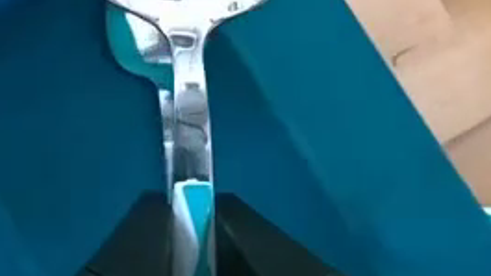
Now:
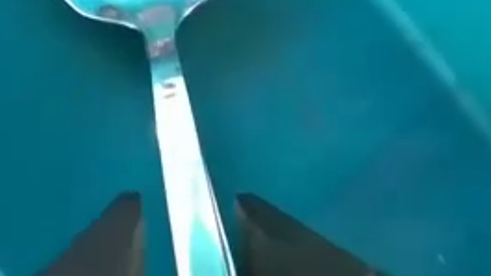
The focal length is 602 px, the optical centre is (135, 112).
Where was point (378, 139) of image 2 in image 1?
[284, 218]
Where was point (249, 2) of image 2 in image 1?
[217, 122]
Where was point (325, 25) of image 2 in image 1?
[260, 143]
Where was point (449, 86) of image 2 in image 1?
[327, 191]
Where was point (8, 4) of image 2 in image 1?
[73, 97]
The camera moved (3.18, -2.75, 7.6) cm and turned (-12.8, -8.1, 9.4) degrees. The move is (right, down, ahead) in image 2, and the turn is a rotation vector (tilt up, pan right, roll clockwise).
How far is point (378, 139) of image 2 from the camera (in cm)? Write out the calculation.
In image 1: (284, 218)
Lens distortion: small
With the camera's turn undone = (284, 218) rotated by (12.8, 8.1, -9.4) degrees = (381, 51)
Shift in y = 51 - 139 = -88 px
Pixels from centre = 51 - 112 = -61 px
Depth = (focal length * move down - pixels from centre * move ahead) / shift = (602 * (-2.75) - (-61) * 7.6) / (-88) = (-1655.5 - (-463.6)) / (-88) = -1191.9 / (-88) = 13.5 cm
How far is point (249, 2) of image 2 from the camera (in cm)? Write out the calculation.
In image 1: (217, 122)
Lens distortion: small
With the camera's turn undone = (217, 122) rotated by (12.8, 8.1, -9.4) degrees = (298, -37)
Shift in x = 298 - 249 = 49 px
Pixels from centre = 298 - 135 = 163 px
Depth = (focal length * move right - pixels from centre * move ahead) / shift = (602 * 3.18 - 163 * 7.6) / 49 = (1914.36 - 1238.8) / 49 = 675.56 / 49 = 13.8 cm
